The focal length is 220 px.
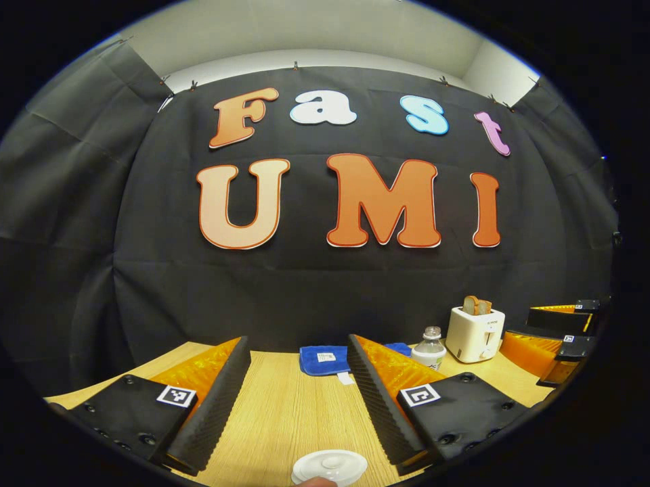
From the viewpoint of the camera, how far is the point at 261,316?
62.2 cm

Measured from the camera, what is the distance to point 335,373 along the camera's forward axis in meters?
0.51

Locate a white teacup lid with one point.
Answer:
[329,466]

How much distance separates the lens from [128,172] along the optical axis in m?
0.50

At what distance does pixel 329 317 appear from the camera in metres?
0.64

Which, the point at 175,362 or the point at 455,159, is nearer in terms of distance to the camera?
the point at 175,362

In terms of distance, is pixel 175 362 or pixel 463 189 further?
pixel 463 189

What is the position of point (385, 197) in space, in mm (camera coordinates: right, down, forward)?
(188, -158, 635)

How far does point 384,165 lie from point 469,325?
2.026 feet

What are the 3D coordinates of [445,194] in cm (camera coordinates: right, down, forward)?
(40.5, -18.3, 62.3)

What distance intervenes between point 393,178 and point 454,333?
0.61 m

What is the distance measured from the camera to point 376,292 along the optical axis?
2.071 ft

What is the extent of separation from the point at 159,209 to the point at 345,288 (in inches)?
27.11

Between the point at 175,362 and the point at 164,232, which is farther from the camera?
the point at 164,232

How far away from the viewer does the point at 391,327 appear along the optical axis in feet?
2.06

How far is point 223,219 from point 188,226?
4.99 inches

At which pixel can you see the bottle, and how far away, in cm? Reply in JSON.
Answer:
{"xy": [429, 348], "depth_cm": 28.4}

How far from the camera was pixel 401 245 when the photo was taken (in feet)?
2.05

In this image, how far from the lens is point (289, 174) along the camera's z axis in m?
0.62
